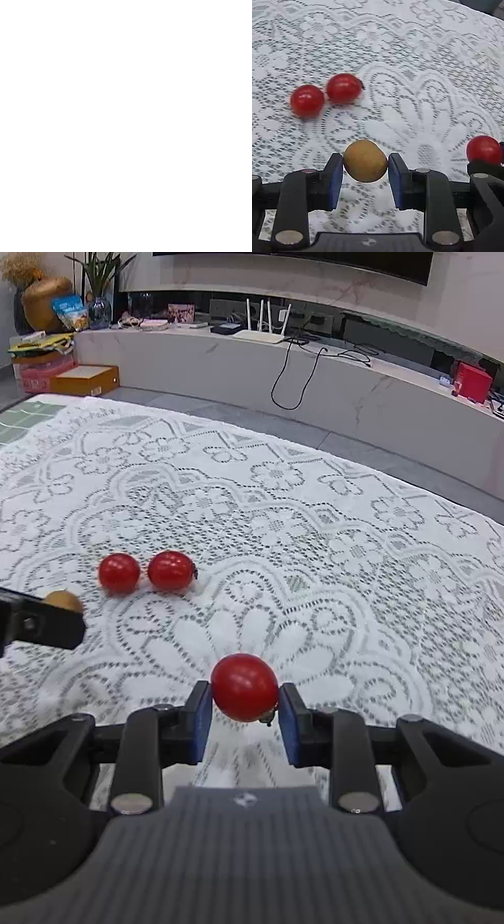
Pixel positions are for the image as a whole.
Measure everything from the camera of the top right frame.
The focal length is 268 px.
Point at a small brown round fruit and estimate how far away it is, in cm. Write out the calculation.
Position in the image: (366, 160)
Opposite edges: (348, 145), (381, 178)
Apparent span = sqrt((381 - 348)^2 + (178 - 145)^2) = 47 px
True span: about 2.7 cm
Distance from the camera = focal length * true span / apparent span = 268 * 2.7 / 47 = 15.4 cm
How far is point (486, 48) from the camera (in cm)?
43.7
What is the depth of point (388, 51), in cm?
34.2
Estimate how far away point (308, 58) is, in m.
0.295
